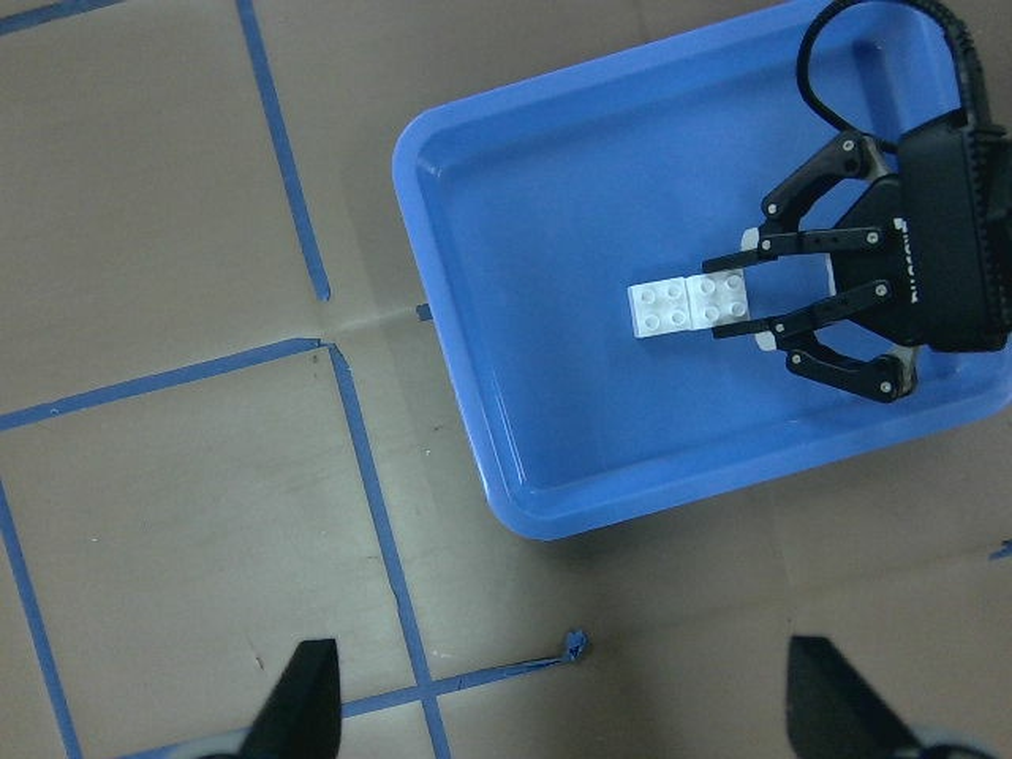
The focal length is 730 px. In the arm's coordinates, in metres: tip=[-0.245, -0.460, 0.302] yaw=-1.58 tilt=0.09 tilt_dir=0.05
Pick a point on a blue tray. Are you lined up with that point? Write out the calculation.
Blue tray: pixel (571, 185)
Where the gripper would land: (536, 462)
Gap right in the image ≈ 0.025 m
Gap up in the image ≈ 0.174 m
Image right, in the arm's axes = (cos(yaw), sin(yaw)) = (cos(-1.58), sin(-1.58)) = (-0.009, -1.000)
Image up, in the arm's axes = (-sin(yaw), cos(yaw)) = (1.000, -0.009)
Move = gap right · image right + gap up · image up = 0.025 · (-0.009, -1.000) + 0.174 · (1.000, -0.009) = (0.174, -0.027) m
Target = tip + move = (-0.245, -0.460) + (0.174, -0.027) = (-0.071, -0.487) m
Length of the move = √(0.174² + (-0.027)²) = 0.176 m
Lined up (within 0.02 m)? 0.176 ≥ 0.02, so no
